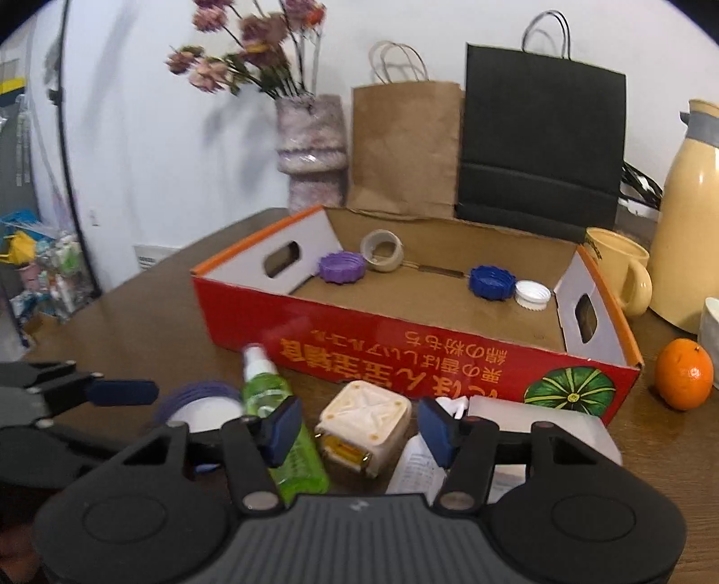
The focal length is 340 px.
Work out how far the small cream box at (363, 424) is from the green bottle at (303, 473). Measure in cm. Straight line: 4.2 centimeters.
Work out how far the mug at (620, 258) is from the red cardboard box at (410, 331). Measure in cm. Straight line: 30.8 centimeters.
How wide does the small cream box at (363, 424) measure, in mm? Best guess: 48 millimeters.
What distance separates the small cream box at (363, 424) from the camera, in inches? Its depth is about 6.9 inches.
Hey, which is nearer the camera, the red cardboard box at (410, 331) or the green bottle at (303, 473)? That's the green bottle.
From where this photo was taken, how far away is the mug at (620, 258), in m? It's about 0.300 meters away.
